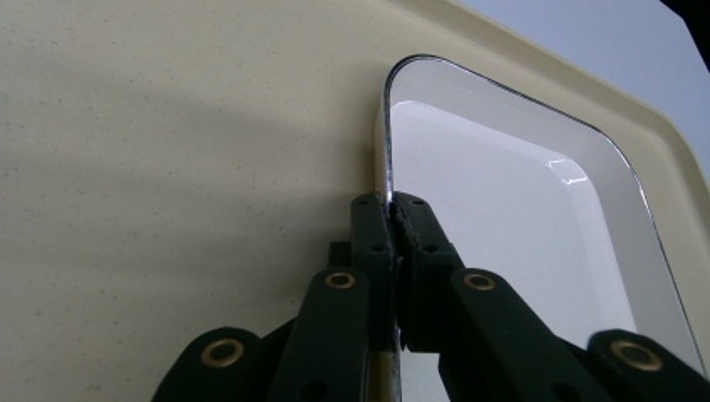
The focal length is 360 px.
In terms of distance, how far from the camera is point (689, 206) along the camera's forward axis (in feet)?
0.82

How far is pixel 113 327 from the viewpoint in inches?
3.34

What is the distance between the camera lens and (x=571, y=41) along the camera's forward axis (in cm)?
26.5

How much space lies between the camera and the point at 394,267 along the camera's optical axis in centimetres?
7.8

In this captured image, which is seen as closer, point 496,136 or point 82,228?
point 82,228

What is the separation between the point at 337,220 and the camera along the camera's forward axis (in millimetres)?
122

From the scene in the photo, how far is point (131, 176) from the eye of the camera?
97 mm

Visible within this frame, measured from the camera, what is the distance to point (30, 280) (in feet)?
0.27

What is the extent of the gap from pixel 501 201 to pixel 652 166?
0.17 meters

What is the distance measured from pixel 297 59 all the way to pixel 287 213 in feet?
0.20

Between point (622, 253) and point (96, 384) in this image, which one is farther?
point (622, 253)

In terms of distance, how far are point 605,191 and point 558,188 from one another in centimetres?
2.7

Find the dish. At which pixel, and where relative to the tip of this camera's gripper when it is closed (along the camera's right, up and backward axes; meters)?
[503, 218], offset (0.055, 0.000, -0.045)

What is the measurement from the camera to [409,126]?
0.475ft

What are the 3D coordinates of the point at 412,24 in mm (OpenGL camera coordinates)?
(28, 85, -173)

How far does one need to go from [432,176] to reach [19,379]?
12.8cm

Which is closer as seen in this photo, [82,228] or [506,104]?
[82,228]

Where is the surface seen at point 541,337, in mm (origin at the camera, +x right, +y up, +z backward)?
(28, -20, -54)

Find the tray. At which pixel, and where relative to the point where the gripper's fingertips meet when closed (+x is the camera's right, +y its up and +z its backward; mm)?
[168, 168], offset (-62, 17, 11)
